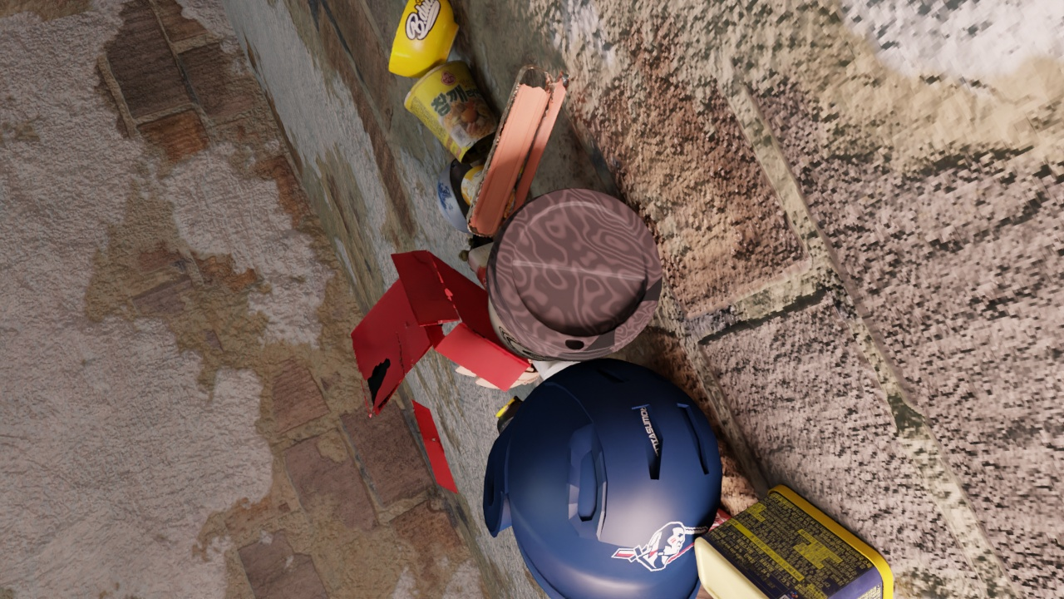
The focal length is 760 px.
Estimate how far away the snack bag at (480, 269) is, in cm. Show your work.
Edges: (468, 251), (557, 372)
Actual span ≈ 20.8 cm
Apparent span = √((557 − 468)² + (372 − 251)²) = 150 px
Depth = focal length × actual span ÷ apparent span = 760 × 20.8 ÷ 150 = 105.4 cm
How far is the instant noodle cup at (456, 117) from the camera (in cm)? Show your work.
Edges: (417, 80), (488, 150)
Actual span ≈ 13.1 cm
Apparent span = √((488 − 417)² + (150 − 80)²) = 100 px
Depth = focal length × actual span ÷ apparent span = 760 × 13.1 ÷ 100 = 99.6 cm
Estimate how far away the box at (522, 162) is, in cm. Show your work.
Edges: (546, 71), (484, 236)
Actual span ≈ 18.4 cm
Apparent span = √((546 − 484)² + (236 − 71)²) = 176 px
Depth = focal length × actual span ÷ apparent span = 760 × 18.4 ÷ 176 = 79.5 cm
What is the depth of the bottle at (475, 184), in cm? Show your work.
Edges: (466, 172), (505, 213)
Actual span ≈ 7.6 cm
Apparent span = √((505 − 466)² + (213 − 172)²) = 57 px
Depth = focal length × actual span ÷ apparent span = 760 × 7.6 ÷ 57 = 101.3 cm
